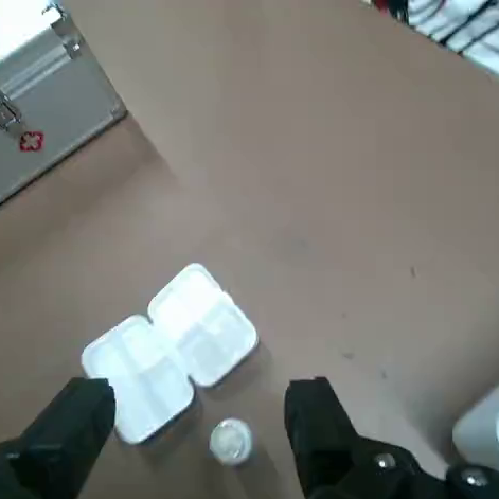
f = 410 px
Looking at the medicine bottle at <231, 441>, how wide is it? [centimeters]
Roughly 3.4 cm.
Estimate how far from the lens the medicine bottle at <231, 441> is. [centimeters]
Around 32.2 cm.
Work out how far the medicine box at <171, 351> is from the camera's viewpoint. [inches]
The camera is 15.7 in from the medicine box at <171, 351>.
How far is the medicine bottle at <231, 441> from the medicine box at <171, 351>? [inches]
Somewhere around 4.4 in.
